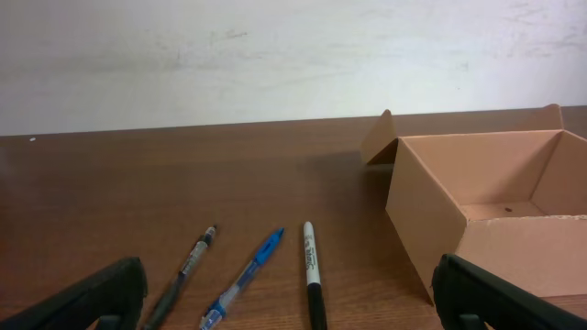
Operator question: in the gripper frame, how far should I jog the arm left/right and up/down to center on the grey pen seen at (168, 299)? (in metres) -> Left 0.111 metres; down 0.150 metres
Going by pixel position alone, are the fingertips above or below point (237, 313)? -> Above
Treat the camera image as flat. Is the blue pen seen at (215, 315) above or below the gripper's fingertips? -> Below
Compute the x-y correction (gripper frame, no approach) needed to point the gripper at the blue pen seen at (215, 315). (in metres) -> Left 0.065 metres; down 0.149 metres
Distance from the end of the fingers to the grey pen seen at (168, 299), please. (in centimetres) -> 21.8 centimetres
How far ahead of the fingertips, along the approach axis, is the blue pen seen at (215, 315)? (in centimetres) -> 9.6 centimetres
